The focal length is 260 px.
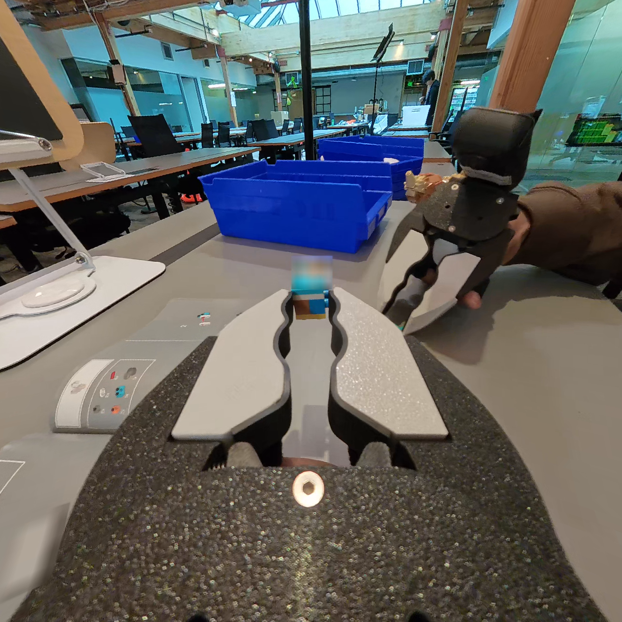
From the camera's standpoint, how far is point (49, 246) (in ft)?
5.415

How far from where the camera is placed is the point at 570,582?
1.66 inches

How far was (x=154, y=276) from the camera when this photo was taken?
1.218 ft

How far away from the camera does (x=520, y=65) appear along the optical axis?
1.189 metres

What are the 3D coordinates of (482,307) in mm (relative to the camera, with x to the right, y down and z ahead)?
(191, -4, 290)

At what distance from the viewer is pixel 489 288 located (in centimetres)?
31.8

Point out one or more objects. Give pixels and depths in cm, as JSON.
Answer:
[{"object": "brown lego animal", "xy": [421, 185], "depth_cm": 39.6}, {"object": "open instruction booklet", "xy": [134, 370], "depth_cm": 19.3}]

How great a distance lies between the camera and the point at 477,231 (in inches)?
9.02

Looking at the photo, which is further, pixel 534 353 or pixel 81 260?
pixel 81 260

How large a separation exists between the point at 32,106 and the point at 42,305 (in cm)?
24.7

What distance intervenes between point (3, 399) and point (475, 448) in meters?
0.330

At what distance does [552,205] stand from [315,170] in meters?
0.405

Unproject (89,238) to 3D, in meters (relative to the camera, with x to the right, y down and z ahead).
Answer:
(-1.500, -0.489, 1.771)

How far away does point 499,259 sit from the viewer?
221mm

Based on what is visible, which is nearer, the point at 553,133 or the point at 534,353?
the point at 534,353

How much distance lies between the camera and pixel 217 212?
46.6 centimetres

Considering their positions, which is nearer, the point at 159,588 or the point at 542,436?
the point at 159,588

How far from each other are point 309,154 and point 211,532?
67.67 inches
